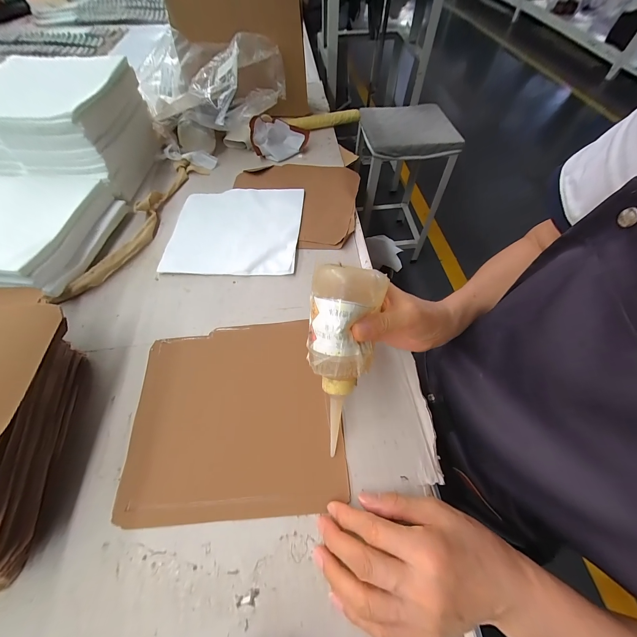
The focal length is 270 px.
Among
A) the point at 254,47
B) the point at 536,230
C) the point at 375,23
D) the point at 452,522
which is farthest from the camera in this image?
the point at 375,23

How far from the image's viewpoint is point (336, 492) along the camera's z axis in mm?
250

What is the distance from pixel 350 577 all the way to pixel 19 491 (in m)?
0.274

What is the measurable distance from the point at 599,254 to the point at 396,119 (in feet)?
3.841

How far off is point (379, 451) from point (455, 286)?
62.44 inches

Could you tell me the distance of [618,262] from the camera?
0.596 ft

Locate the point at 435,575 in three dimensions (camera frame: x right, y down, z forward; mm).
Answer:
(76, 168, 176)

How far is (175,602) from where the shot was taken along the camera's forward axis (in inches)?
8.60

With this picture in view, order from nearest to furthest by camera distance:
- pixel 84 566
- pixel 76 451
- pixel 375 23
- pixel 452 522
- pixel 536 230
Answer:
pixel 452 522 → pixel 84 566 → pixel 76 451 → pixel 536 230 → pixel 375 23

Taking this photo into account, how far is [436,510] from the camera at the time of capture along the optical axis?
22.0 cm

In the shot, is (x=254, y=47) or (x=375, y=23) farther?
(x=375, y=23)

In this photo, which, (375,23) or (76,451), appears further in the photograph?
(375,23)

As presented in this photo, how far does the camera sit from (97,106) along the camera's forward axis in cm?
44.2

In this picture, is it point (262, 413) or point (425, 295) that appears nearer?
point (262, 413)

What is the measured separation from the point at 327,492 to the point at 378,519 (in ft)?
0.186

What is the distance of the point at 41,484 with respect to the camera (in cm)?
23.6

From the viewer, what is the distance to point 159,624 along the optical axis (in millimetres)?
213

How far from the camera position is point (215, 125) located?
493 millimetres

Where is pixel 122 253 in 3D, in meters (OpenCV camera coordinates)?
(-0.292, -0.097, 0.403)

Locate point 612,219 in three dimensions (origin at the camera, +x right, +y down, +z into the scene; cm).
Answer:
(20.5, -6.9, 18.8)

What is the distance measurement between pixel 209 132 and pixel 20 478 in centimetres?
56.8

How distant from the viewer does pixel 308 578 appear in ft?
0.726

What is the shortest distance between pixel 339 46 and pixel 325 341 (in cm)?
168.6
